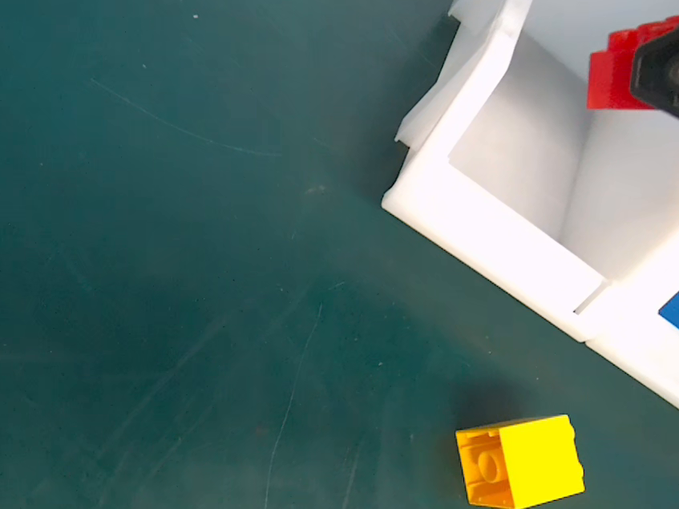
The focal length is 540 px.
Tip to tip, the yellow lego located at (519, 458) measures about 4.9 centimeters.
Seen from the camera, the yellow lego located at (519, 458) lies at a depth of 22.5 centimeters.
